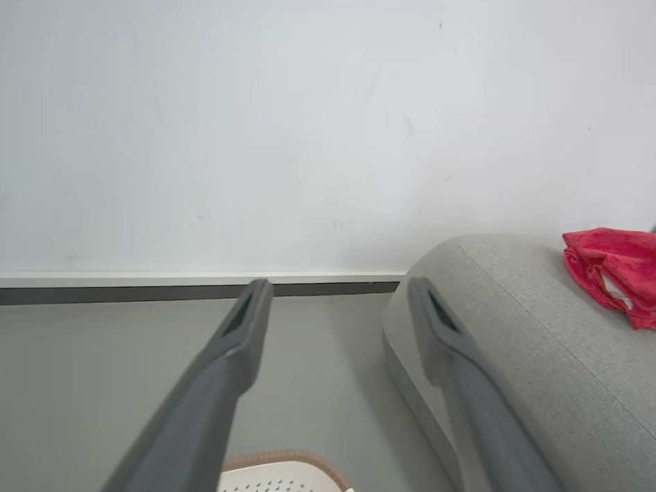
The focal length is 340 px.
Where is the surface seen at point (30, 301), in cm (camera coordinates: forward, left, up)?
(57.7, 52.1, -9.7)

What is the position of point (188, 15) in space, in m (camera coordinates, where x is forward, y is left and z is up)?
(0.445, 0.181, 0.300)

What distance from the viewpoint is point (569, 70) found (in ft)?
2.337

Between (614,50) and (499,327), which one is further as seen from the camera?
(614,50)

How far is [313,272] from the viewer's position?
2.604 feet

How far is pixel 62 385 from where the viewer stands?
493 millimetres

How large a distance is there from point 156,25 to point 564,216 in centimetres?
115.7

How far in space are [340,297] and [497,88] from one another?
0.576 meters

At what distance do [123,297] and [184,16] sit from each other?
49.0 cm

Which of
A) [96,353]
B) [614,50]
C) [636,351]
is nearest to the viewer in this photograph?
[636,351]

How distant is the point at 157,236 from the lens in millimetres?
606

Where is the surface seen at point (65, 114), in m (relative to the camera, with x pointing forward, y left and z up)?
(0.456, 0.354, 0.178)

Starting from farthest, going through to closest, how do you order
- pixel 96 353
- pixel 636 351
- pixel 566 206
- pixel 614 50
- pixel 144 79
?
pixel 566 206 → pixel 614 50 → pixel 96 353 → pixel 144 79 → pixel 636 351

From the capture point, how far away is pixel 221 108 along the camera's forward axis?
0.525 meters

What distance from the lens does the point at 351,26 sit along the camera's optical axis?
0.522m

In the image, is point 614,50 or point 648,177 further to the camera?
point 648,177

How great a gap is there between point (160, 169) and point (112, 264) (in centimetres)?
20.6

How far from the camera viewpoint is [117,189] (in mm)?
537

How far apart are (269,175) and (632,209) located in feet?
4.414

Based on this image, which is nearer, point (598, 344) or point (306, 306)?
point (598, 344)

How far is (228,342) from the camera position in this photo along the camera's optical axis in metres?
0.082

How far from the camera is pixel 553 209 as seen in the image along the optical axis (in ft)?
3.274

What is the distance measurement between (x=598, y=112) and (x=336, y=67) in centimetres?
71.1
